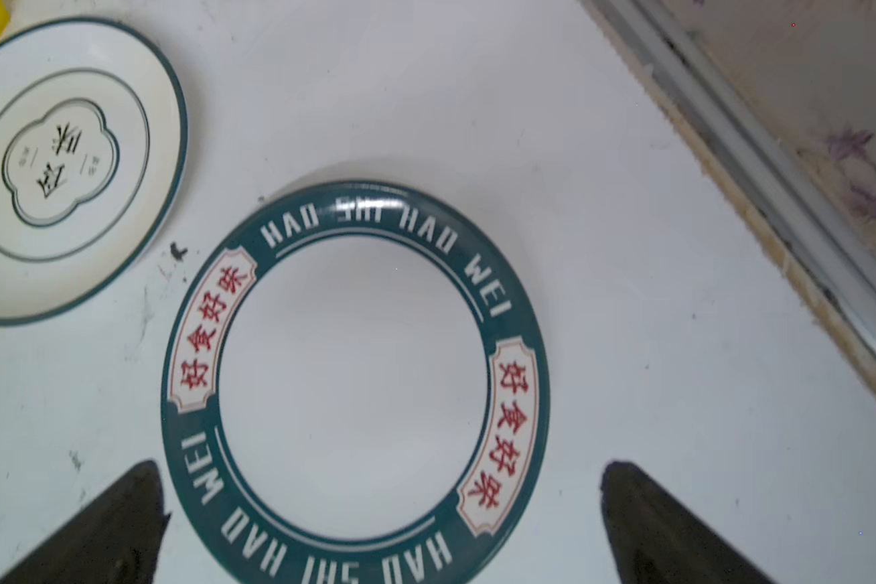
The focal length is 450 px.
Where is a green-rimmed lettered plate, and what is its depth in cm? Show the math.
Pixel: (352, 372)
Opposite edges: (162, 400), (548, 400)
Span in pixels = 548 - 162 = 386 px
Physical span ~ 18.5 cm
Distance = focal length * physical span / span in pixels = 450 * 18.5 / 386 = 21.6 cm
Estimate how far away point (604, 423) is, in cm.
20.7
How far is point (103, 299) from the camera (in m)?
0.254
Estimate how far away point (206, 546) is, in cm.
20.3
